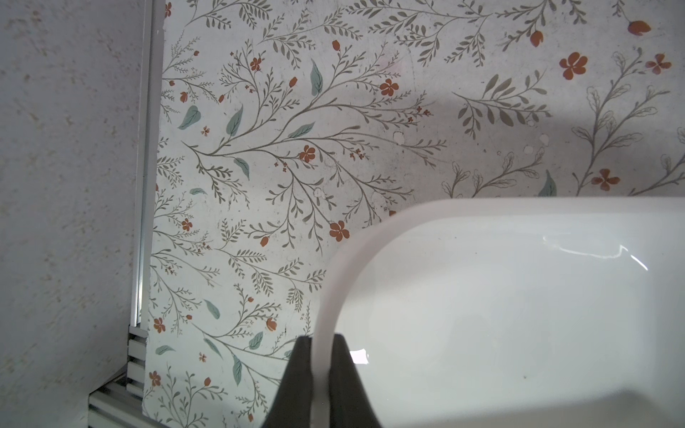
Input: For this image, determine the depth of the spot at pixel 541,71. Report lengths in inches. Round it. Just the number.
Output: 7
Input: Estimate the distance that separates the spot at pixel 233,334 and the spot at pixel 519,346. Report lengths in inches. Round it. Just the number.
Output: 10
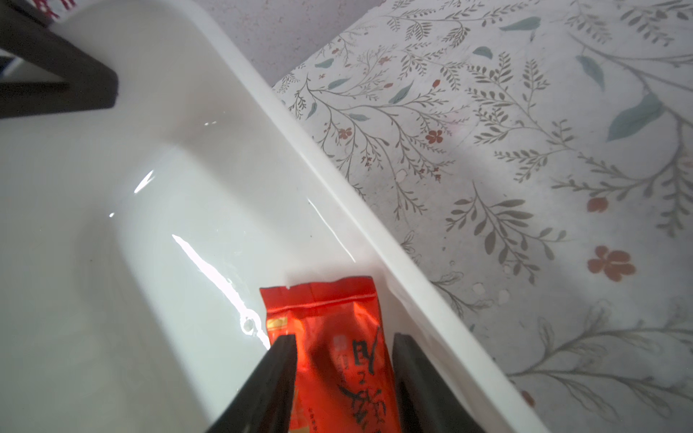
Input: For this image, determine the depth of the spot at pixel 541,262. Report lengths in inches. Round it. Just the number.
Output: 5
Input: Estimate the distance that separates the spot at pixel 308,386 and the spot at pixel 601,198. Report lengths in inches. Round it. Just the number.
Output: 7
